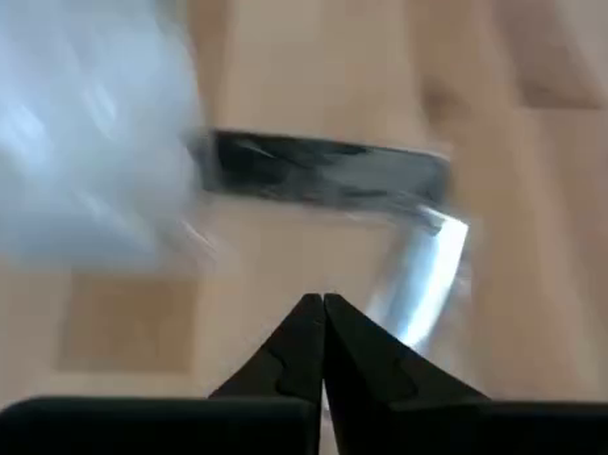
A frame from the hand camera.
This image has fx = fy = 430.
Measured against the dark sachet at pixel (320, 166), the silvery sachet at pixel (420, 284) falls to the right in the image.
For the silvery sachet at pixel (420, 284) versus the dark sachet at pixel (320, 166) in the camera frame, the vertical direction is down.
